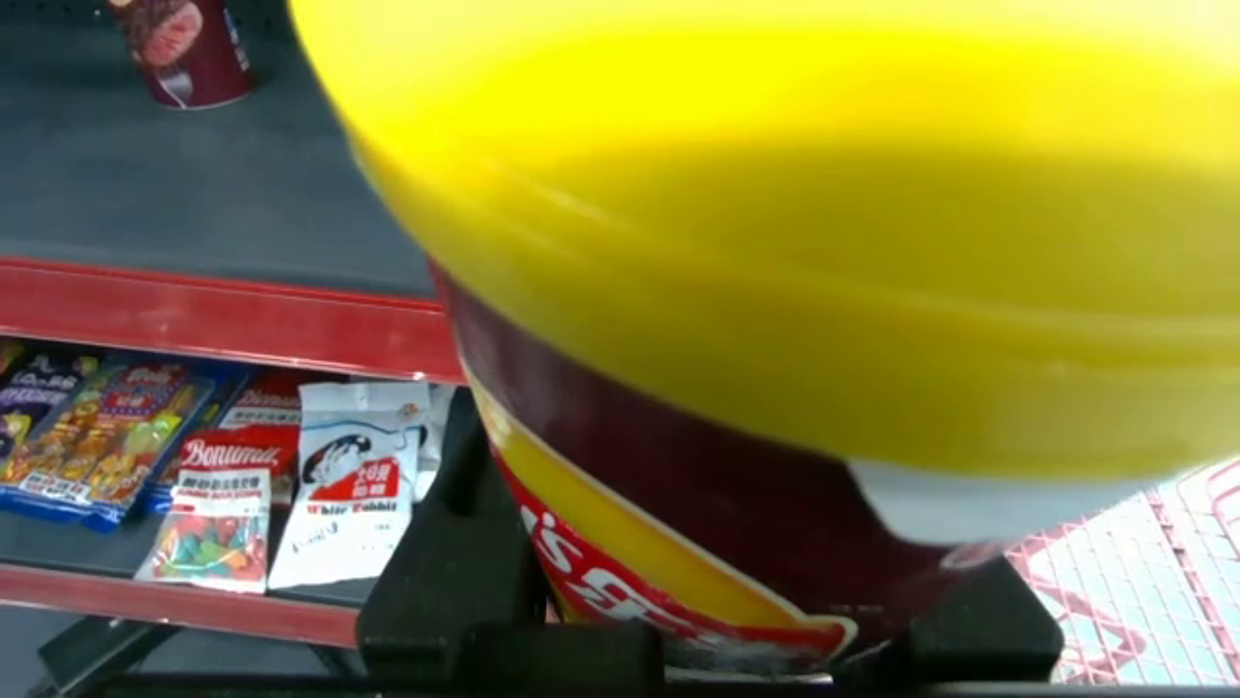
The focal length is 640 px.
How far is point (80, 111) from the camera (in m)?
0.430
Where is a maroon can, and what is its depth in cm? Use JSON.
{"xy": [183, 39], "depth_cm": 39.6}
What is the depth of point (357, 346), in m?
0.304
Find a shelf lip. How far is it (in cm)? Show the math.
Pixel: (136, 309)
Edges: (228, 357), (236, 280)
Apparent size = √((236 - 228)² + (357 - 280)²) = 77 px
Real size ≈ 3.9 cm
Depth = focal length · real size / apparent size = 640 · 3.9 / 77 = 32.4 cm
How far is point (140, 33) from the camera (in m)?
0.391
